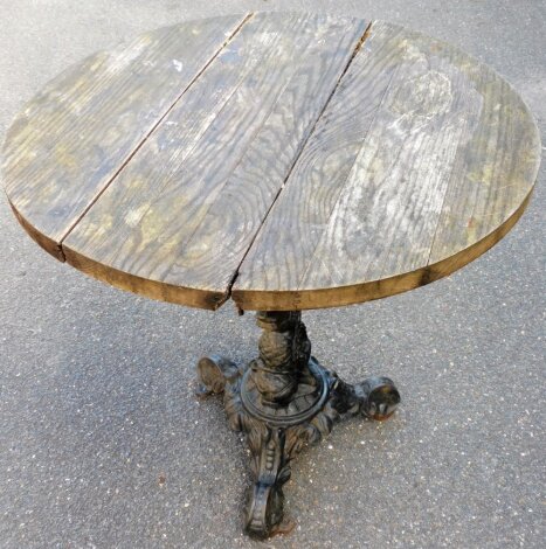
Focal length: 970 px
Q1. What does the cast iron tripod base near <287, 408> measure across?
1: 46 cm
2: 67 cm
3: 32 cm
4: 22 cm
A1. 1

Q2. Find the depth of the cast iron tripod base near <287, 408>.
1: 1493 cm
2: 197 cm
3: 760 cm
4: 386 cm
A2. 2

